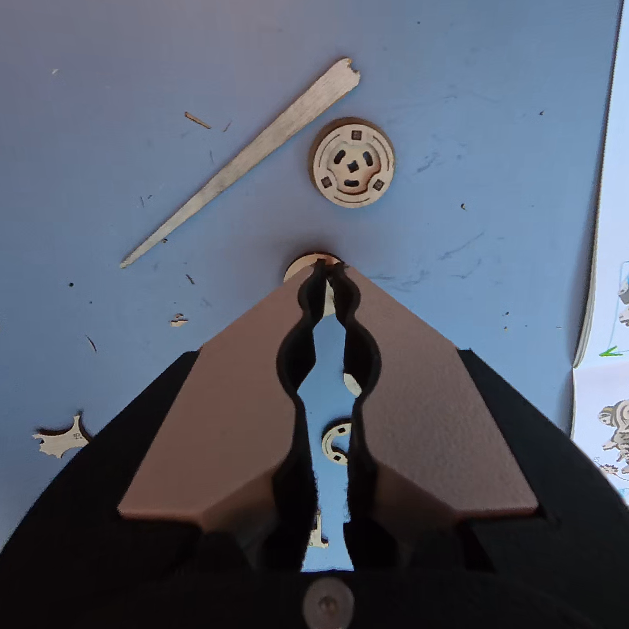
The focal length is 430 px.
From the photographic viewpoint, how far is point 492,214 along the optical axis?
15.2cm

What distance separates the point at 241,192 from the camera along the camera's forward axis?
0.149 metres

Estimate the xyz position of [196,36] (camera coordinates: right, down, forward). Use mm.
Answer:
(-34, -83, 128)

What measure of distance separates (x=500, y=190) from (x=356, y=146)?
54 mm

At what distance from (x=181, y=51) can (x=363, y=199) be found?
70 mm

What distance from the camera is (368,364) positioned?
0.318 ft

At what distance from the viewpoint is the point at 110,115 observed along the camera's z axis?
0.138 m

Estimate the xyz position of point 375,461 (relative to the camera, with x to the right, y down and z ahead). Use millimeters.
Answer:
(11, 24, 72)

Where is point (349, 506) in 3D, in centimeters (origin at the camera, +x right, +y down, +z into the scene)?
(1.9, 9.5, 21.7)

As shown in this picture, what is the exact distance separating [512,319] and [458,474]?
0.121 m

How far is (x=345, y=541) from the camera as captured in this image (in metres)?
0.232

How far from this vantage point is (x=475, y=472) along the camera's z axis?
69 millimetres

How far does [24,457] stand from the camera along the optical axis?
204mm

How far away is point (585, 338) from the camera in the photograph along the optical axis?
0.563 ft

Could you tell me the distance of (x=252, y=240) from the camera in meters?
0.157

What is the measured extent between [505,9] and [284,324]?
0.375 feet
